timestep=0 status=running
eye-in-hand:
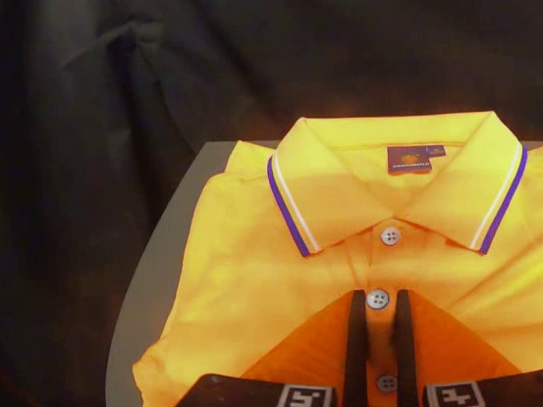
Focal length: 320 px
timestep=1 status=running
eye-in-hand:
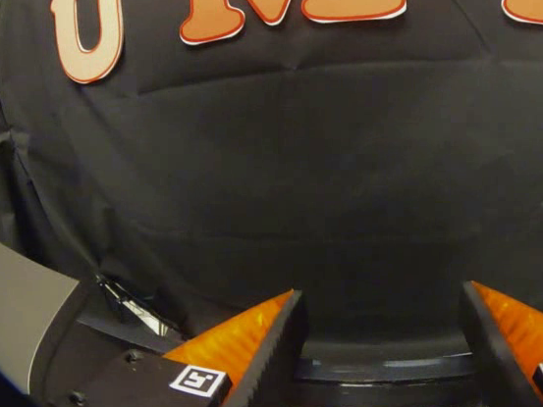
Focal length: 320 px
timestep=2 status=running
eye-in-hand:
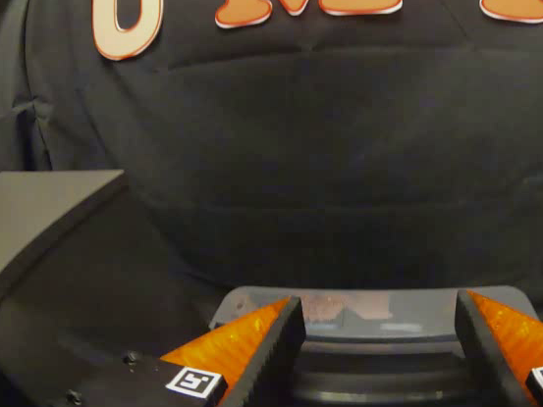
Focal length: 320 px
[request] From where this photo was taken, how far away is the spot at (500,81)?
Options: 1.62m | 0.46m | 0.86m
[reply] 0.46m
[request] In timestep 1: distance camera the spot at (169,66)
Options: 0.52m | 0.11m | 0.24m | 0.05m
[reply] 0.52m
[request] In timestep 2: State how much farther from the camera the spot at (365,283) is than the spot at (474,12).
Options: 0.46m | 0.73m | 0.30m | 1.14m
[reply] 0.46m
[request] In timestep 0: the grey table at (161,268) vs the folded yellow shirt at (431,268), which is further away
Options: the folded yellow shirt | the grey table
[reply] the grey table
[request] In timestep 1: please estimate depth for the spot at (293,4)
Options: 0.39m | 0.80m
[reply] 0.39m
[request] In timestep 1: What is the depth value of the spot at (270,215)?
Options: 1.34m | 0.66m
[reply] 0.66m
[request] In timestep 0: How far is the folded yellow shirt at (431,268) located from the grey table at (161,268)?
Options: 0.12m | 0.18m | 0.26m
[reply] 0.18m
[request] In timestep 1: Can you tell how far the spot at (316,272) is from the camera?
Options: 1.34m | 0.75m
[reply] 0.75m
